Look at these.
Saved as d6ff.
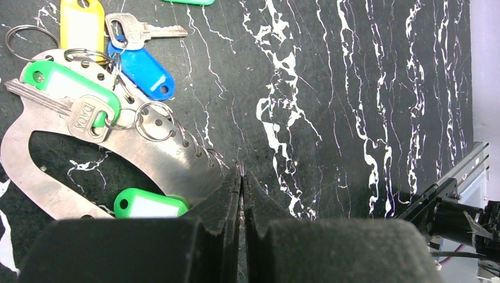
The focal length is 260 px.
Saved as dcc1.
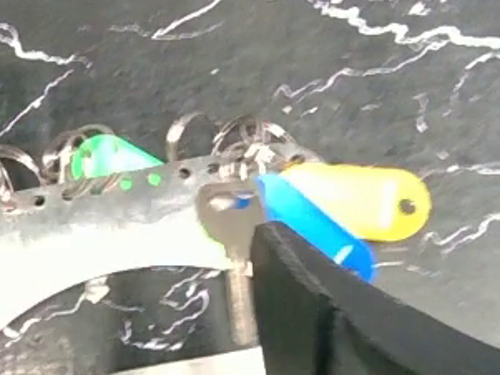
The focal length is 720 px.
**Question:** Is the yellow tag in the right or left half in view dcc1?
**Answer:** right

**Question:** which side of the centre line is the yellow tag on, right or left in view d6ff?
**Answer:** left

